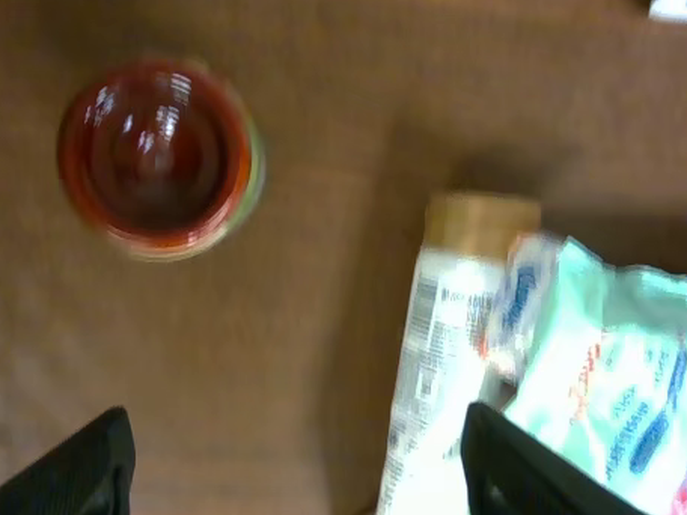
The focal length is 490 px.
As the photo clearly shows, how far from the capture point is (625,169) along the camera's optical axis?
0.844 feet

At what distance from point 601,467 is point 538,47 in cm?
19.0

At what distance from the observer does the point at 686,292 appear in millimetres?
207

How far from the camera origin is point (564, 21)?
24.4 centimetres

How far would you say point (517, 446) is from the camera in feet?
0.250

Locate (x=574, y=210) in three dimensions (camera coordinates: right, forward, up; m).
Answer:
(0.116, 0.258, 0.024)

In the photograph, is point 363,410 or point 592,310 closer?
point 592,310

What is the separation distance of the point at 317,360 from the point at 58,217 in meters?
0.152

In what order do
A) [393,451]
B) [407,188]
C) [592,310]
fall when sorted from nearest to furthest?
[592,310], [393,451], [407,188]

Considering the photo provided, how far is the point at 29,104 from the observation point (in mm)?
227

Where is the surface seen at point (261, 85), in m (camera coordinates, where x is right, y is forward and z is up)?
(-0.040, 0.236, 0.084)

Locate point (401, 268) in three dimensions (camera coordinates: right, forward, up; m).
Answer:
(0.029, 0.254, -0.006)

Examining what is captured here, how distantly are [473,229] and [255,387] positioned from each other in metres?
0.139

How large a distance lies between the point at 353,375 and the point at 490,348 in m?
0.081

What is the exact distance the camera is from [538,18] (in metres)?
0.243

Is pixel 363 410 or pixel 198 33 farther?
pixel 363 410

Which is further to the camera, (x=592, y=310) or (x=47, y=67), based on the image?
(x=47, y=67)

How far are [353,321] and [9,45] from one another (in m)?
0.218

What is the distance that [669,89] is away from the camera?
0.253 m

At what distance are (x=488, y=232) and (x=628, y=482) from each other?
0.360ft

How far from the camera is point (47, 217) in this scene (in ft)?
0.772

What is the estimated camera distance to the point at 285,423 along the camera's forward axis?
261 millimetres

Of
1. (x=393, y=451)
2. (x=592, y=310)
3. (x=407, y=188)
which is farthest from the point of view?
(x=407, y=188)
